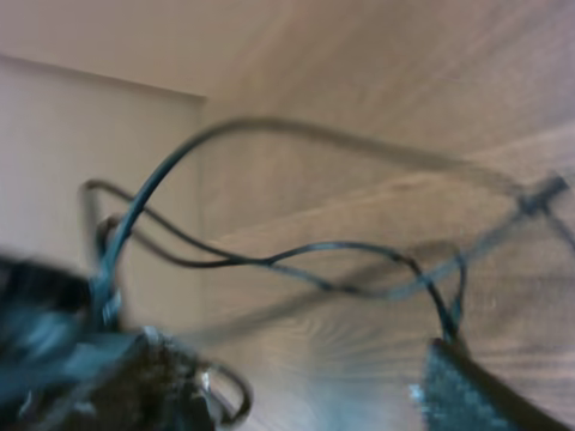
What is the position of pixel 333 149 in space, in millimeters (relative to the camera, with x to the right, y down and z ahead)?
(64, -91, 532)

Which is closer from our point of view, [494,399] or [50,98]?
[494,399]

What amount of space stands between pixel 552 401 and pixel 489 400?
0.29 metres

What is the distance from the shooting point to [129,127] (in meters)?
0.97

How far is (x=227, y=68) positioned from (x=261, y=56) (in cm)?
16.9

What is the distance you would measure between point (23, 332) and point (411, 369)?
35.0cm

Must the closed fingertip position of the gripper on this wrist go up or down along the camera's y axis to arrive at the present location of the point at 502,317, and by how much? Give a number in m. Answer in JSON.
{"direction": "down", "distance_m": 0.051}

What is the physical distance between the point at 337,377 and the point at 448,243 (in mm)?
251

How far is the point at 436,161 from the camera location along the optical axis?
0.38m

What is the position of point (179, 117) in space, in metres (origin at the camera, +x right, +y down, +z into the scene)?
(-0.283, -0.256, 1.029)

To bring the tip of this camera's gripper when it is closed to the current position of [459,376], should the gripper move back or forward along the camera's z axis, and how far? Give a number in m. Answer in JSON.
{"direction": "back", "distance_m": 0.021}

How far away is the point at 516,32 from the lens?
312 millimetres

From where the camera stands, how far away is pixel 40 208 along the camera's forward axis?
2.809ft

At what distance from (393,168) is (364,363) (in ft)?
0.77

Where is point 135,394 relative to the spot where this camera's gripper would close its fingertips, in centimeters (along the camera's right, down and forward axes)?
(-3.1, -0.2, -2.3)

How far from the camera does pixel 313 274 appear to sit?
56.7 cm

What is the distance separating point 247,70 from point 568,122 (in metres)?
0.64

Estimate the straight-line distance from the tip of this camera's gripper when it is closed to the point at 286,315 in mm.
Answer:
551

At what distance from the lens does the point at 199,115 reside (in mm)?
1055

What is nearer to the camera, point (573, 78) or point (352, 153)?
point (573, 78)

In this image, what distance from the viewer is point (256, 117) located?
75.4 cm

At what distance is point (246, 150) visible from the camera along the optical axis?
796mm

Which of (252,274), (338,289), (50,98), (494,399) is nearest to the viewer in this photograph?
(494,399)

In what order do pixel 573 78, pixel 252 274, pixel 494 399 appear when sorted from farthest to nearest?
pixel 252 274
pixel 573 78
pixel 494 399

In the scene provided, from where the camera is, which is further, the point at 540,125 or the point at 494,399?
the point at 540,125

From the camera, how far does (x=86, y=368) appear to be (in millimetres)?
164

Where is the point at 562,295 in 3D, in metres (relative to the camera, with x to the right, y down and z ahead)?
(0.203, 0.059, 0.277)
